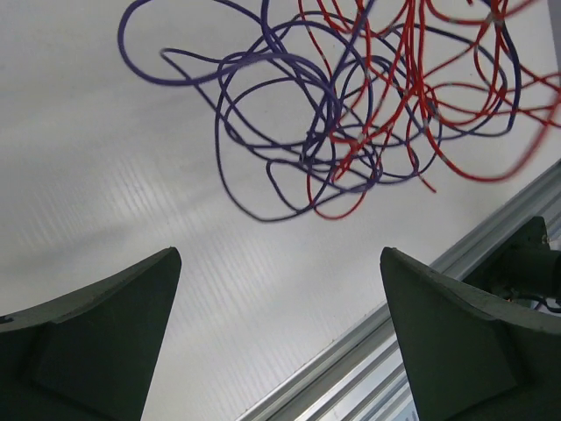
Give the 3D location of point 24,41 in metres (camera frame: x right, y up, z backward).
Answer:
(-0.157, 0.106, -0.208)

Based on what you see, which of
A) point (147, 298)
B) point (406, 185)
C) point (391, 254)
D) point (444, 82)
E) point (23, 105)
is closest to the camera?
point (147, 298)

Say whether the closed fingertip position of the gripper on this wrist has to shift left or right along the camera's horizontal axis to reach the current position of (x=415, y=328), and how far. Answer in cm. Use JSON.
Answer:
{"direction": "right", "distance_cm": 4.5}

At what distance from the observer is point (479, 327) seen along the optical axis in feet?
0.24

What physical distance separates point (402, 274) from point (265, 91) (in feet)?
0.70

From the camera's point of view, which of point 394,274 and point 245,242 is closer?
point 394,274

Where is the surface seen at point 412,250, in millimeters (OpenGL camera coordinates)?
(146, -38, -384)

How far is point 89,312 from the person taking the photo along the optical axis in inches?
3.21

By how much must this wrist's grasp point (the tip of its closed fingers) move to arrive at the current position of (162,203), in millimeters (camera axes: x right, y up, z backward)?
(-86, 27, -101)

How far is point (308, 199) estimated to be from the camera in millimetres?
313

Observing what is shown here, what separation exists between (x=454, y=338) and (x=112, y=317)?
89 mm

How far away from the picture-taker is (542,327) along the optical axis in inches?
2.56

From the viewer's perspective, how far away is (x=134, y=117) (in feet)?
0.79

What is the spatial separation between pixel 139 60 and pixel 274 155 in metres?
0.12

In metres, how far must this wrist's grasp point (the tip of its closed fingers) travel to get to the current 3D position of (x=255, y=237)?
0.14

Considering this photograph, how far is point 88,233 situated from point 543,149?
24.19 inches

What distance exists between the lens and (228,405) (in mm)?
284

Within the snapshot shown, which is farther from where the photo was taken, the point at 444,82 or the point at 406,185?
the point at 444,82

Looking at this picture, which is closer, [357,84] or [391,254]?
[391,254]

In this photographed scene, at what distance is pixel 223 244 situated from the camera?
0.903 ft

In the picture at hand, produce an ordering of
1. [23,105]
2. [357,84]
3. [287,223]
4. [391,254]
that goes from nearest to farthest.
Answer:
[391,254] < [23,105] < [287,223] < [357,84]

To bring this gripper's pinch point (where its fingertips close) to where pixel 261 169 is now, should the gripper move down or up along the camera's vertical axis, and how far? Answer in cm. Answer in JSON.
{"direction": "up", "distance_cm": 5.6}

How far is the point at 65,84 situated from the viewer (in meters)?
0.22

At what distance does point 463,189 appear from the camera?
42.3 cm

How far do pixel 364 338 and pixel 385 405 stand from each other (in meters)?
0.09

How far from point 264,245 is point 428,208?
211mm

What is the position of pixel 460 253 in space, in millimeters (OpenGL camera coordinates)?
(223, -46, -428)
